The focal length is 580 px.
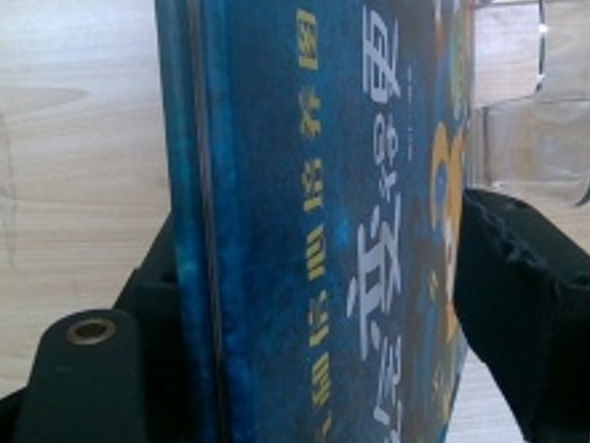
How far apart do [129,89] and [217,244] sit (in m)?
0.284

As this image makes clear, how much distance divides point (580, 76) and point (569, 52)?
0.015 metres

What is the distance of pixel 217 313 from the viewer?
65 mm

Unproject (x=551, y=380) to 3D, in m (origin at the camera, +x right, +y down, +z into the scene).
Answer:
(0.035, 0.022, 0.080)

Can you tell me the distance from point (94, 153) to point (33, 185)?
4.0 cm

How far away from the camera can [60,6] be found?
31.6 centimetres

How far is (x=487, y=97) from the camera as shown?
329 mm

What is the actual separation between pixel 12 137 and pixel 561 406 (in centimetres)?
32.2

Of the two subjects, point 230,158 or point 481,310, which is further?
point 481,310

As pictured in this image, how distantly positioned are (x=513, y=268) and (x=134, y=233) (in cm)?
27.7

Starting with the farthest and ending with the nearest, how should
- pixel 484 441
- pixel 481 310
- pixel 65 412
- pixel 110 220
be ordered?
pixel 484 441, pixel 110 220, pixel 481 310, pixel 65 412

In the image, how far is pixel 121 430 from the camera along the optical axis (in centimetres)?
5.5

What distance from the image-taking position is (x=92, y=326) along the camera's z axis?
72mm

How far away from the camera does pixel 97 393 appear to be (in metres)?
0.060

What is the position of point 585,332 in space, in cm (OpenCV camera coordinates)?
(3.9, 1.5, 7.8)

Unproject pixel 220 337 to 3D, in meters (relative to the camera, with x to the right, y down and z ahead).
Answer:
(-0.008, 0.013, 0.065)

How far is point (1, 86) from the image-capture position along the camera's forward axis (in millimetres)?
320

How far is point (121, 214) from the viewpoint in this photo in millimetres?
333

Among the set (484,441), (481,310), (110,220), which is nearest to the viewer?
(481,310)

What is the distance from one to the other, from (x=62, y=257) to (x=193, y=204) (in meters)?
0.301

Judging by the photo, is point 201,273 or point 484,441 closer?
point 201,273

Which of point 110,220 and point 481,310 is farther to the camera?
point 110,220

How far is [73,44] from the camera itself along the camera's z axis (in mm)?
319
